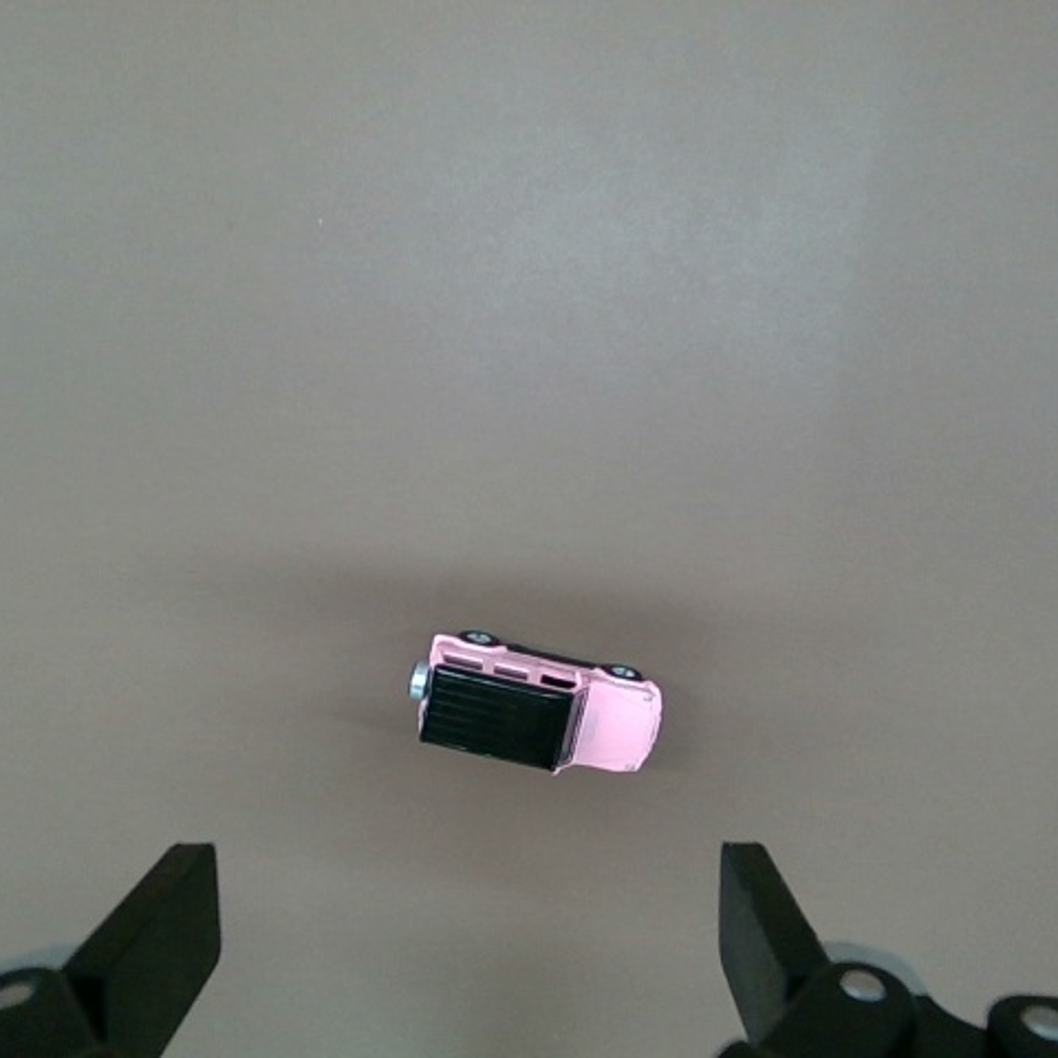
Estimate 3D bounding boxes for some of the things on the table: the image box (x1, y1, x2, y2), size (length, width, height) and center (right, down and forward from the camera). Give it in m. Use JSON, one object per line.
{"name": "pink toy car", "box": [410, 630, 661, 774], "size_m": [0.126, 0.052, 0.051], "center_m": [0.004, 0.088, 0.441]}

